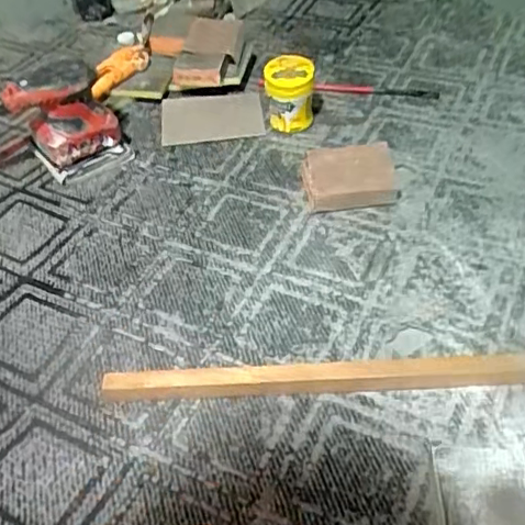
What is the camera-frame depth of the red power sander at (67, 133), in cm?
78.1
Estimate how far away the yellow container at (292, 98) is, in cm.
80.3
